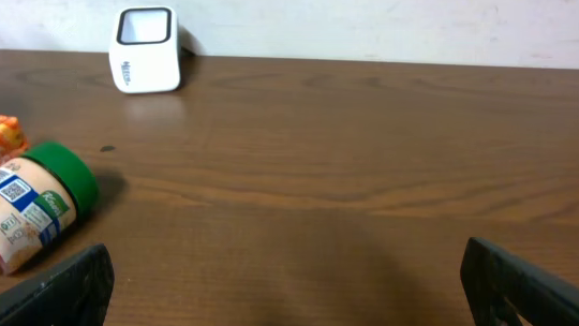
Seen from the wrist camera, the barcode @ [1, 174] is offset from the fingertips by 19.5 centimeters left.
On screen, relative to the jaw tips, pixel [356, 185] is higher.
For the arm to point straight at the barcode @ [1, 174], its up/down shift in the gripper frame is 4.7 centimeters down.
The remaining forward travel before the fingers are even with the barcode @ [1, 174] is 13.6 centimeters.
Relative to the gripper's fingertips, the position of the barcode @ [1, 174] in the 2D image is higher.
